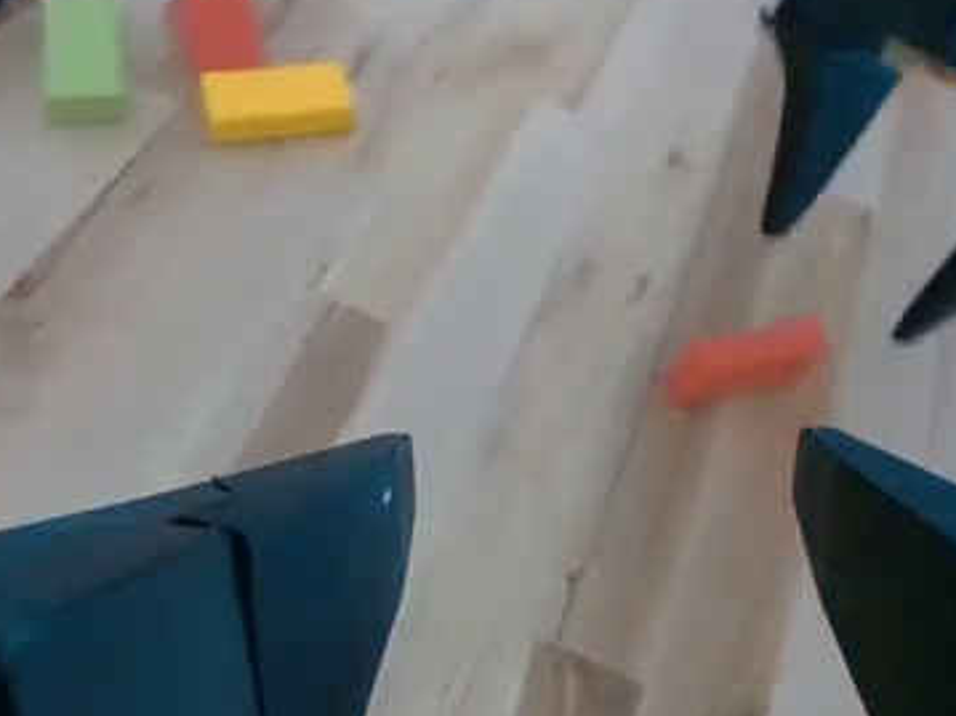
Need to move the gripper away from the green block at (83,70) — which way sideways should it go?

right

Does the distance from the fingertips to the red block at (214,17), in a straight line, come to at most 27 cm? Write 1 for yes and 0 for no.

0

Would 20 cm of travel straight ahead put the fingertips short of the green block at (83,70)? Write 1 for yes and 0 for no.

1

